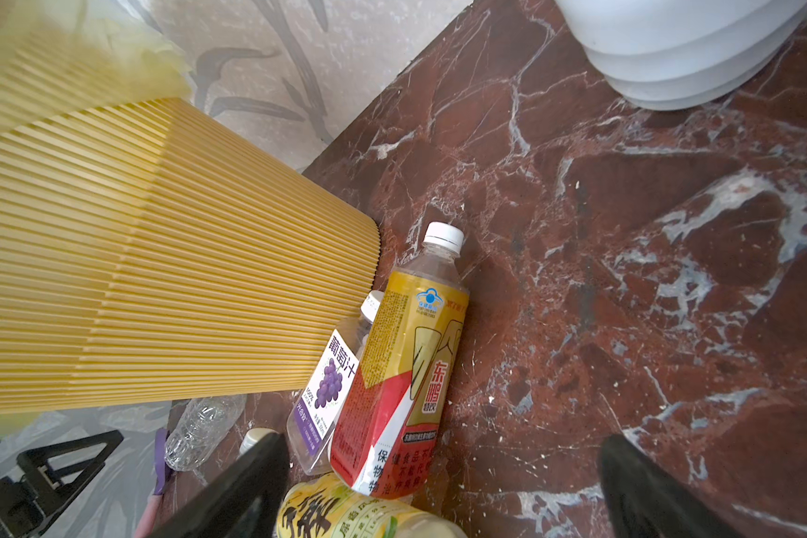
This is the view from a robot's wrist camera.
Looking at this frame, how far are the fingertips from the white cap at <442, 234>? 16.8 centimeters
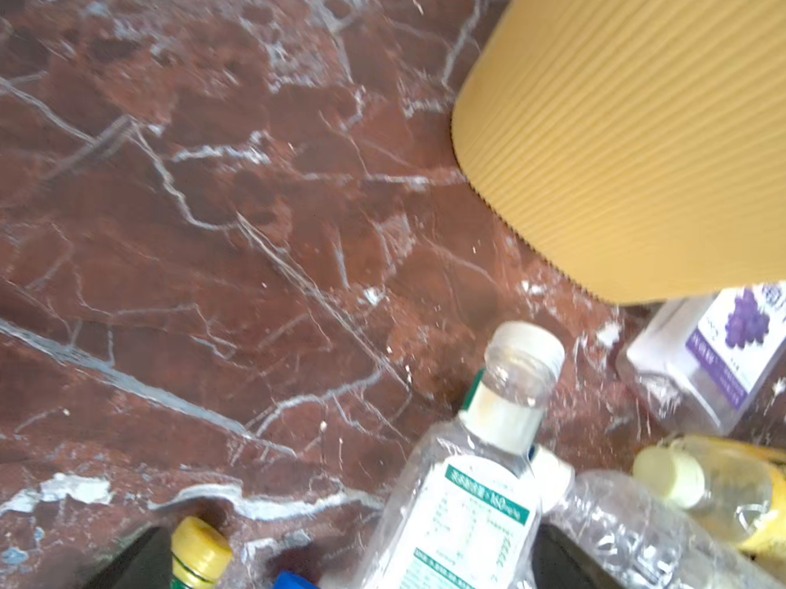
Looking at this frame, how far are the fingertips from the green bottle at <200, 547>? 11.7 centimeters
